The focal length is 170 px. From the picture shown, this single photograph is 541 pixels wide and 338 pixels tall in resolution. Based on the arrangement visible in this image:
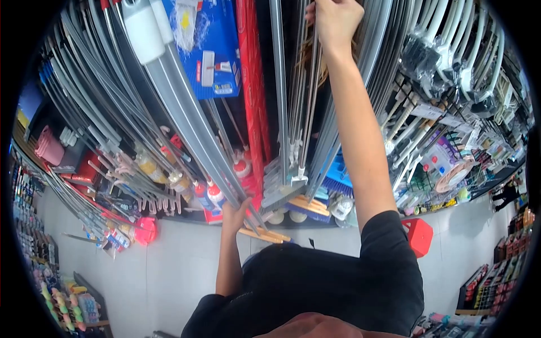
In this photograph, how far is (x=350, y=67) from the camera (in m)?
0.198

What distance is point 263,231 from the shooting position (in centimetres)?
106.0

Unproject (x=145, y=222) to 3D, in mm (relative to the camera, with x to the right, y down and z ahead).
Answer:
(-1430, 578, 1453)

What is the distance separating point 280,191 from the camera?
2.885 ft

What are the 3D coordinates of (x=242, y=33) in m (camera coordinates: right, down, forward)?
(-0.074, -0.308, 0.299)

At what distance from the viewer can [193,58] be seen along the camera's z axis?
0.302 metres

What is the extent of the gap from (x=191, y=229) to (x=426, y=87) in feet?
6.429

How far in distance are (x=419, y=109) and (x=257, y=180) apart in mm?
729

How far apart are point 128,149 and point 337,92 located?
1.034 metres

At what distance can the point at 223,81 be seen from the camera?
380mm

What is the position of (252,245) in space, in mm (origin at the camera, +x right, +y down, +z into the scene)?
(-211, 702, 1504)

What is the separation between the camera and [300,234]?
60.20 inches

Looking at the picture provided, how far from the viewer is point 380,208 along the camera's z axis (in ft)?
0.907

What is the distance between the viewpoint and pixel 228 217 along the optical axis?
448mm

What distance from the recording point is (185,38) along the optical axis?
248 mm
